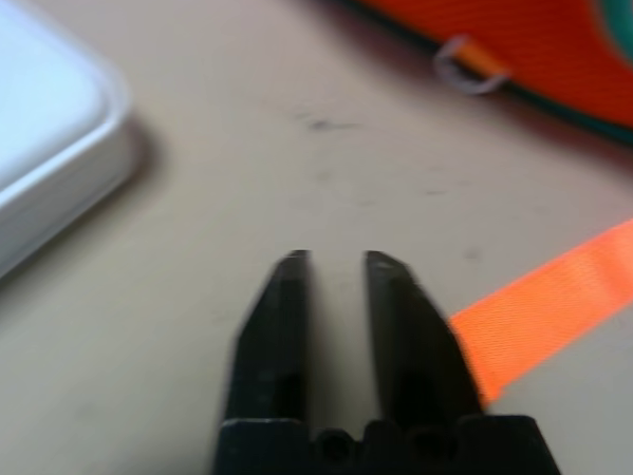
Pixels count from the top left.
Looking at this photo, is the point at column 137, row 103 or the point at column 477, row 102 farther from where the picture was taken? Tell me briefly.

The point at column 477, row 102 sits farther back.

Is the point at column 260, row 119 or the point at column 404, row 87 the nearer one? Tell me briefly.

Going with the point at column 260, row 119.

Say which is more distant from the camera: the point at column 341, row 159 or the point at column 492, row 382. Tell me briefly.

The farther one is the point at column 341, row 159.

